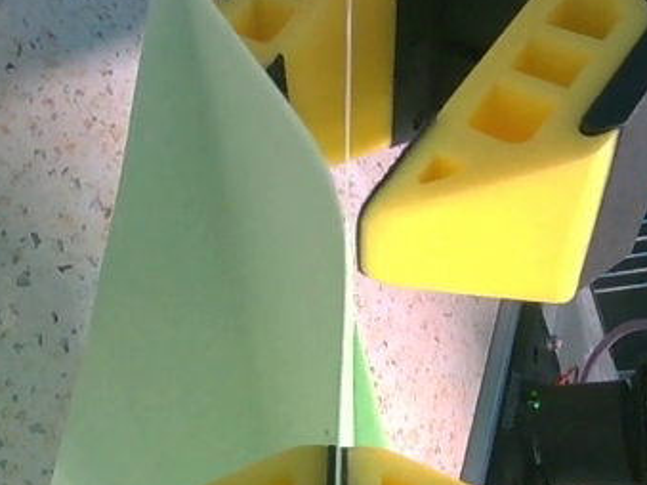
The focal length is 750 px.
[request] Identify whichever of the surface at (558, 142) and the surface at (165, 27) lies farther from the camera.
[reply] The surface at (165, 27).
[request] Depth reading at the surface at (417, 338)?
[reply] About 35 centimeters.
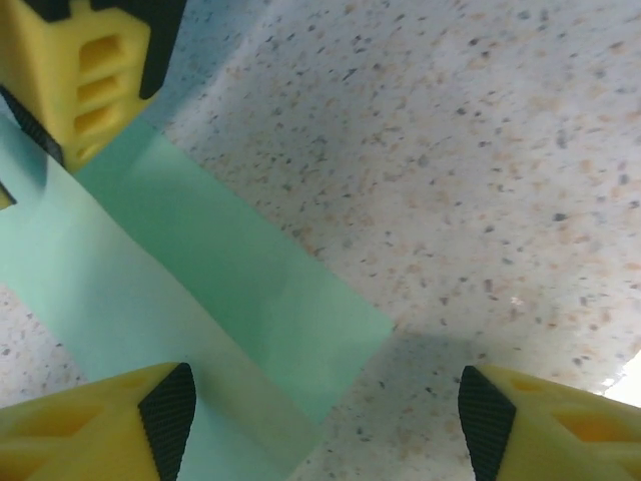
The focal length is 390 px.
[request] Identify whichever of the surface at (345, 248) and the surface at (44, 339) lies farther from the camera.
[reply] The surface at (44, 339).
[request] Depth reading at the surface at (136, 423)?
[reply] About 7 centimeters.
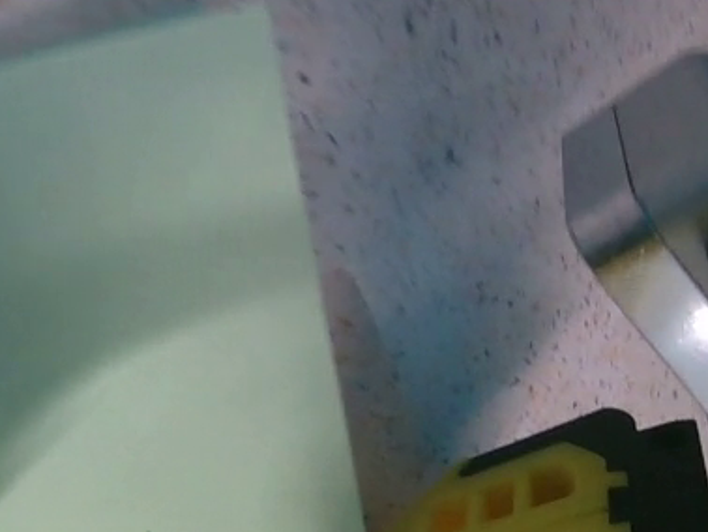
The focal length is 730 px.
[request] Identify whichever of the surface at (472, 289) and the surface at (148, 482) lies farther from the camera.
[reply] The surface at (472, 289).
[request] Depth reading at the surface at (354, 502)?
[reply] About 16 centimeters.
